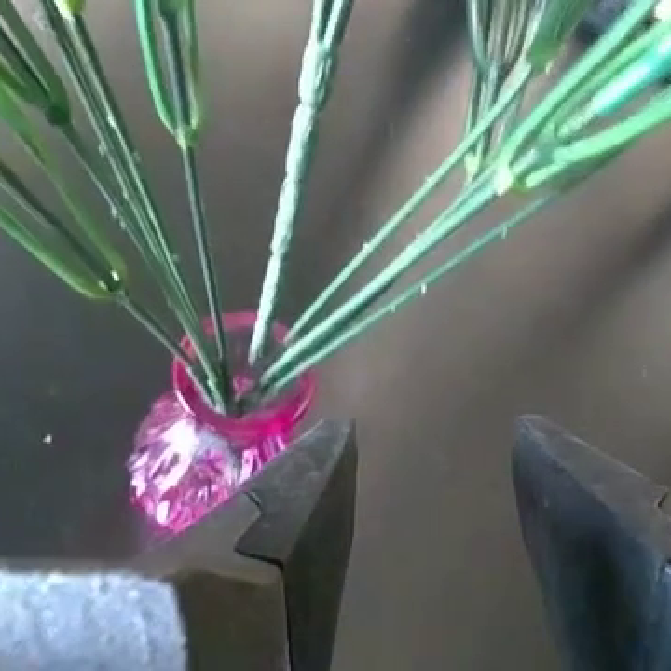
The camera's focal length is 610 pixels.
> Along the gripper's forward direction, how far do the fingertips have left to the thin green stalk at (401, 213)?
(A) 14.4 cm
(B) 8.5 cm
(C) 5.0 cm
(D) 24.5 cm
(D)
